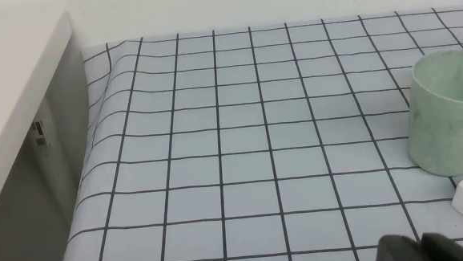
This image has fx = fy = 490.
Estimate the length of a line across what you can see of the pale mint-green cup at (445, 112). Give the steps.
True span ~ 10.7 cm
Edge pixels: (445, 51), (445, 176)
Apparent span = 176 - 51 = 125 px
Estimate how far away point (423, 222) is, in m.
0.392
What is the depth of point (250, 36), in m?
0.668
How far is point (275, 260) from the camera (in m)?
0.374
